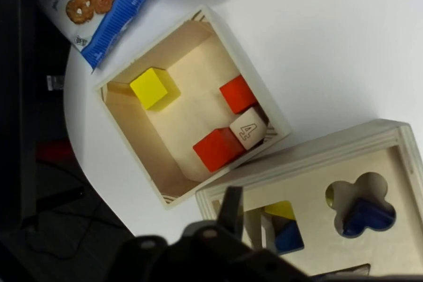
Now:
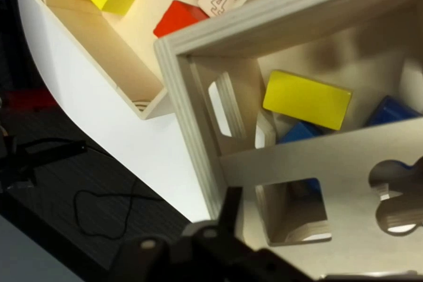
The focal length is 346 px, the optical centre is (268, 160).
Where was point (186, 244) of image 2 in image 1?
on the gripper
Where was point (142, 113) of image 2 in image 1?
[167, 204]
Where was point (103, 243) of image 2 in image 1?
[50, 261]
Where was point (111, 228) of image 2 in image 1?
[62, 248]
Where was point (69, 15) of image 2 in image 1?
[119, 111]
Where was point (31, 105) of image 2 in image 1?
[50, 156]
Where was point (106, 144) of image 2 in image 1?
[116, 207]
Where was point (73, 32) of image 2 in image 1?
[122, 127]
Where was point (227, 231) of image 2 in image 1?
on the gripper
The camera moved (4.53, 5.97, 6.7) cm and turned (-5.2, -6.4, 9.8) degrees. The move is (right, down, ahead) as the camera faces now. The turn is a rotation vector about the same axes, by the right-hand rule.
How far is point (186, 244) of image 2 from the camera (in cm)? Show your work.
Same point in image 1: it moves with the camera, so can't triangulate
Depth ~ 11.5 cm
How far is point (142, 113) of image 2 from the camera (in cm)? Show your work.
Same point in image 1: (167, 204)
Lens distortion: small
Without the rotation = (167, 204) rotated by (5.2, 6.4, -9.8) degrees = (214, 185)
Parallax in x = 214 - 142 = 72 px
Pixels from centre = 214 - 268 = -54 px
Depth = (focal length * move right - pixels from centre * move ahead) / parallax = (346 * 4.53 - (-54) * 6.7) / 72 = (1567.38 - (-361.8)) / 72 = 1929.18 / 72 = 26.8 cm
